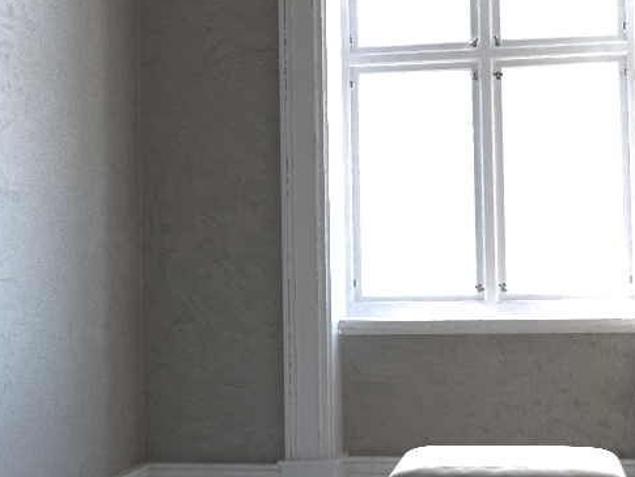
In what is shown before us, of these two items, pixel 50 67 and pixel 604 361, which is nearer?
pixel 50 67

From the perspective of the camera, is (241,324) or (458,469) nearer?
(458,469)

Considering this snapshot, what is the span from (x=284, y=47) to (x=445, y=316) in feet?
4.67

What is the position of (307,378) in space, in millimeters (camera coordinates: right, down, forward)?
(-45, 604, 5042)

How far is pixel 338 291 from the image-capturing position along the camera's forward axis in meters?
5.23

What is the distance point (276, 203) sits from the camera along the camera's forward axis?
5116mm

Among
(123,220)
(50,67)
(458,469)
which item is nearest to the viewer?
(458,469)

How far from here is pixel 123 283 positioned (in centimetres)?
501

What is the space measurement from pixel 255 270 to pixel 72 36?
4.27 feet

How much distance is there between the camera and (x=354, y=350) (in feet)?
17.2

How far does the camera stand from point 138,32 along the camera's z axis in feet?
17.2

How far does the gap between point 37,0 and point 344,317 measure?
2.05m

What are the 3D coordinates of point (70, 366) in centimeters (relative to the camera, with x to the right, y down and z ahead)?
(-94, 48, 444)

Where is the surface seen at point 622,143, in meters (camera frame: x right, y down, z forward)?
(1.38, -0.43, 5.22)

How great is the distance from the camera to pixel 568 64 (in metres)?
5.27

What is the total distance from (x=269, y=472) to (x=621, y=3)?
8.62 feet

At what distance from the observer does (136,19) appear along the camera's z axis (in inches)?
206

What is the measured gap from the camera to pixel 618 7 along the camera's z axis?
17.2ft

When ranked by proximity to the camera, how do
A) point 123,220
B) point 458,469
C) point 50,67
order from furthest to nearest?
point 123,220 → point 50,67 → point 458,469

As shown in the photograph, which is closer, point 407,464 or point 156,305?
point 407,464

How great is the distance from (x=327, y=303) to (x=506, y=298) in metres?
0.85

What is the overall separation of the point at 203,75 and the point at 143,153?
0.45 metres

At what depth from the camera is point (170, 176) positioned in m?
5.21
